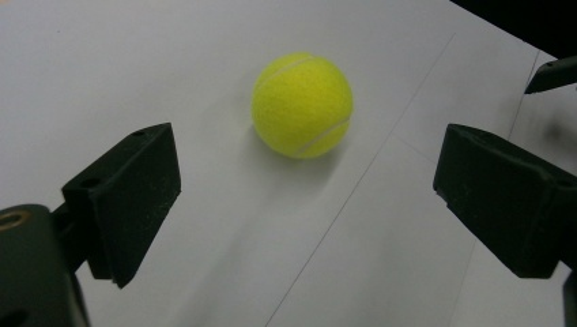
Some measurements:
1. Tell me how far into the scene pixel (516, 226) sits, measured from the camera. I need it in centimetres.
Approx. 6.8 centimetres
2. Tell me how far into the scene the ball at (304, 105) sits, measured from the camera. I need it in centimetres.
Approx. 16.3 centimetres
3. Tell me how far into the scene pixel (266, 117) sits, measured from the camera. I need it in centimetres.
Approx. 17.4 centimetres
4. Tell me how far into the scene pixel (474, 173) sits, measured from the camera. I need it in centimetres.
Approx. 8.0 centimetres
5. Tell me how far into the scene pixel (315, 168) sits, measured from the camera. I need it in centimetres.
Approx. 21.2 centimetres
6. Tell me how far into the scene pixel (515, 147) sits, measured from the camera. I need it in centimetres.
Approx. 7.7 centimetres
